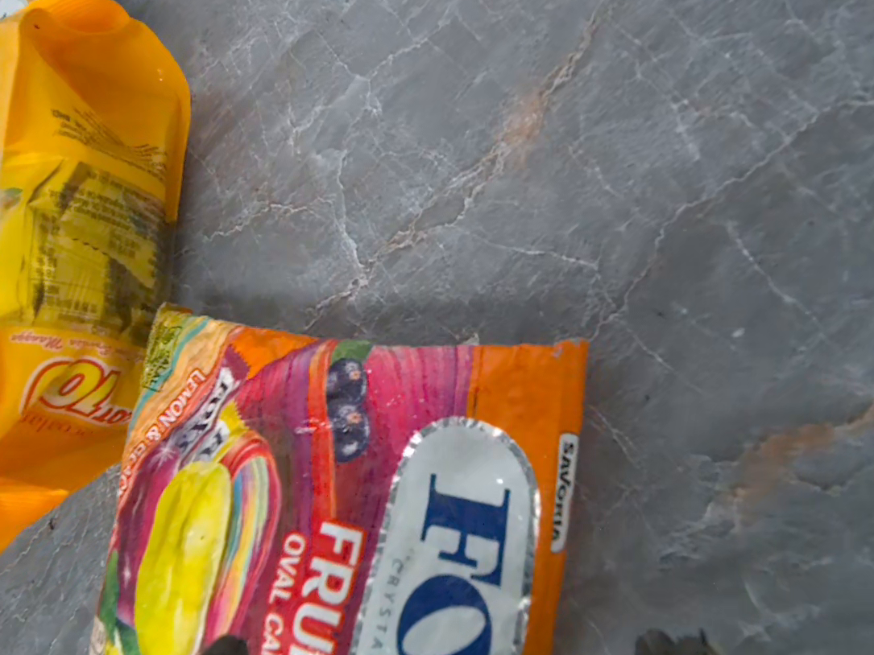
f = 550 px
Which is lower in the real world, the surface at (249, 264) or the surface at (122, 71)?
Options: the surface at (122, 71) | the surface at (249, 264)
the surface at (249, 264)
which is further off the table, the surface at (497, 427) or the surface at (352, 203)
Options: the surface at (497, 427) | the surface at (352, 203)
the surface at (497, 427)
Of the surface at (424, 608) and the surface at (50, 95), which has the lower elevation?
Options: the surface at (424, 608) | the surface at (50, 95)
the surface at (424, 608)
